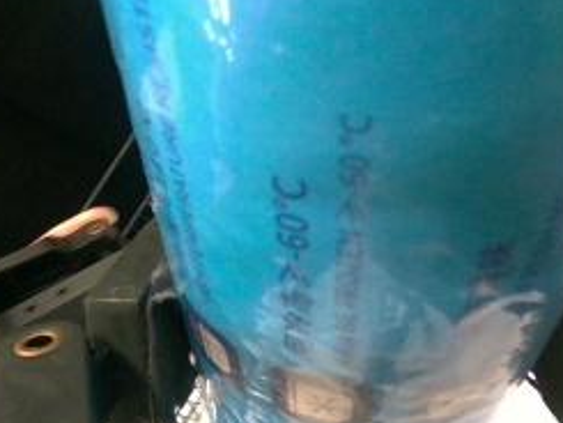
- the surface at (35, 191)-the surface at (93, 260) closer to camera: The surface at (93, 260)
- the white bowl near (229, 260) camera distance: White bowl not visible
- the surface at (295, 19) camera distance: 1.6 in
